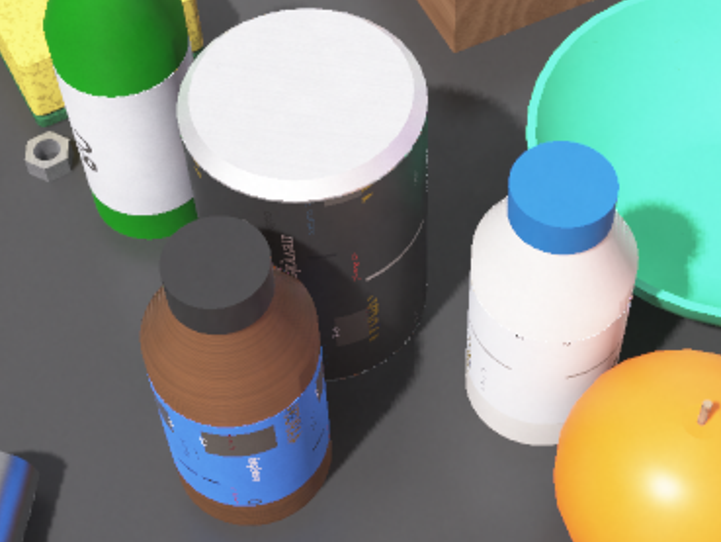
Query: I'm wondering how far the spot at (299, 382) is from the bottle at (118, 61). Measure in m.
Result: Approximately 0.120 m.
Query: How far apart are the nut at (45, 147) and the spot at (678, 202) in real space, point to point (m)?
Result: Looks like 0.237 m.
Query: Is the bottle at (118, 61) less than 0.3 m from the camera? Return a boolean.
Result: false
Query: Find the distance between the nut at (45, 147) and the camera. Measure in m.
Result: I'd estimate 0.547 m.
